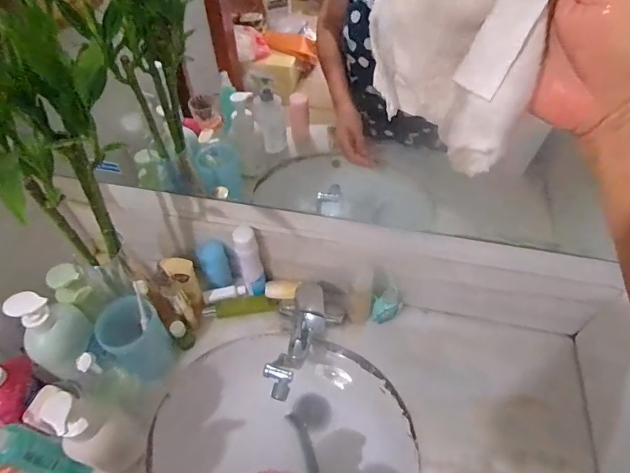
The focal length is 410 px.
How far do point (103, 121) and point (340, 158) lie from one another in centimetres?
54.3

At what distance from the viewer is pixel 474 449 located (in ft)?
2.164

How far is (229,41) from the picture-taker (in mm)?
2402

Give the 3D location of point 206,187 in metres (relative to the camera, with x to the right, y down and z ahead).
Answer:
(-0.216, -0.098, 0.822)

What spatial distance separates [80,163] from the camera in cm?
47.8

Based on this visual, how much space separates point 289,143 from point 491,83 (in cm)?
83.3

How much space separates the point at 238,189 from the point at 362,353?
44.6cm

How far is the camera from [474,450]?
659 millimetres

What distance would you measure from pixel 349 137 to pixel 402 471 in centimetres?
66.4

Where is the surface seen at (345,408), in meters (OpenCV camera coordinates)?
(0.059, 0.329, 0.791)

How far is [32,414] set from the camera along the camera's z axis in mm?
601

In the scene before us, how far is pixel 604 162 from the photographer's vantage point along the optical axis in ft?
0.831

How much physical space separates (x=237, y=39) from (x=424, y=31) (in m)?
2.514

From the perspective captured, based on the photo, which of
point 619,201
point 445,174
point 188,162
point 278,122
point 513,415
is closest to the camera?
point 619,201

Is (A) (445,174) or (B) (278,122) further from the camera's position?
(B) (278,122)

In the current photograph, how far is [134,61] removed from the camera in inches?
22.40

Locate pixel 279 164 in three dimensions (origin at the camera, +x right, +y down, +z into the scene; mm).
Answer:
(-89, -183, 1051)

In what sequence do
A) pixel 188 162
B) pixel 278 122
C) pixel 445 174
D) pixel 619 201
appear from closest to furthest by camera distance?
1. pixel 619 201
2. pixel 188 162
3. pixel 445 174
4. pixel 278 122

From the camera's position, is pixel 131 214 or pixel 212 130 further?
pixel 212 130

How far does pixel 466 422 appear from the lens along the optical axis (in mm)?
683

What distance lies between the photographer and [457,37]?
257 millimetres

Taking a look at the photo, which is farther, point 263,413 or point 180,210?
point 263,413

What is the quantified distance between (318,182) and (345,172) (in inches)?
2.99
